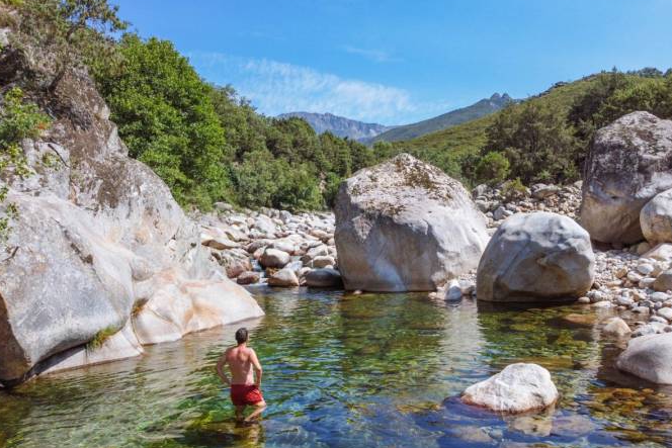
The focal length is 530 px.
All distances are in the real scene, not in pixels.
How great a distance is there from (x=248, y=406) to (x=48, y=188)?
10218mm

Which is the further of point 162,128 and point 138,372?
point 162,128

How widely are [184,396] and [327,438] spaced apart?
11.5 ft

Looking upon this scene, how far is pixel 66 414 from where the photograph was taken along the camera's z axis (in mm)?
9222

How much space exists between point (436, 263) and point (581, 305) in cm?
635

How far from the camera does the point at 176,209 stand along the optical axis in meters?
19.6

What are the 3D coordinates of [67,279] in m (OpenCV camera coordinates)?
(-5.93, 1.23, 11.64)

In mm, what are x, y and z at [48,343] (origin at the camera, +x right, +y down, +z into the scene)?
(-5993, 2486, 10968)

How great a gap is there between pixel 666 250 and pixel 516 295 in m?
6.70

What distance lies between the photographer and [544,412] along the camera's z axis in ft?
28.6

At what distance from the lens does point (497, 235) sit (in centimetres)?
1962

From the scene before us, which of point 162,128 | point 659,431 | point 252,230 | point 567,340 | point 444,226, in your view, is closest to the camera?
point 659,431

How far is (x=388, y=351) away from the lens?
528 inches

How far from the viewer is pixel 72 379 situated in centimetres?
1129

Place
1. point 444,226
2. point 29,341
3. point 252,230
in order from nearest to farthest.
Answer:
point 29,341 < point 444,226 < point 252,230

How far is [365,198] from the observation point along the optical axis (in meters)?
24.3

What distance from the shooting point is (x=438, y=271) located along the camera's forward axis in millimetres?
22762

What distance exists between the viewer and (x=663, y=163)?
2326 centimetres

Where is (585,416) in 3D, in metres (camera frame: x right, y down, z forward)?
(4.09, 3.15, 8.58)

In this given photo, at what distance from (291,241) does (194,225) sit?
47.0 feet

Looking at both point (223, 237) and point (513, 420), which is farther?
point (223, 237)

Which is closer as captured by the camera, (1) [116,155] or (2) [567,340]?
(2) [567,340]

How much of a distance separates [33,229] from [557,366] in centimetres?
1185
